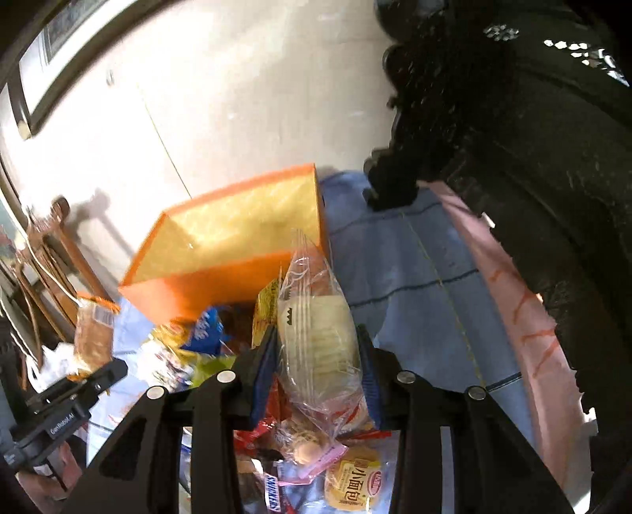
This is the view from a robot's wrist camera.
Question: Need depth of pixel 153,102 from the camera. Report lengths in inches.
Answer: 12 inches.

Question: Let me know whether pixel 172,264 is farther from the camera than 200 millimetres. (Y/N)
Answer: Y.

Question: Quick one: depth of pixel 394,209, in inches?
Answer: 17 inches.

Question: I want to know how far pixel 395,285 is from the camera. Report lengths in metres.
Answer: 0.33 metres.

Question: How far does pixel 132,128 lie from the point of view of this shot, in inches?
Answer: 13 inches.

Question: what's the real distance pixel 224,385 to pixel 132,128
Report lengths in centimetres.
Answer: 53 centimetres.

